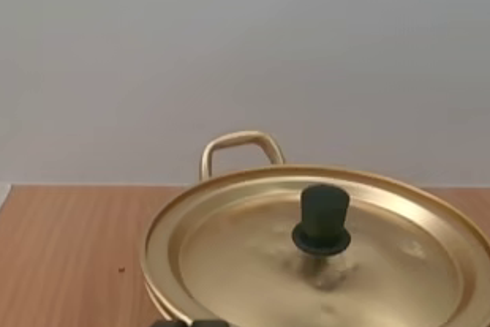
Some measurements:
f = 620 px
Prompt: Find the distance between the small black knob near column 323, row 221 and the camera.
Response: 0.280 metres.

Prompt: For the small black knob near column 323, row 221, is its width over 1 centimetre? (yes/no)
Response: Yes.

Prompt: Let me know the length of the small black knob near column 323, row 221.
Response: 0.035 metres.

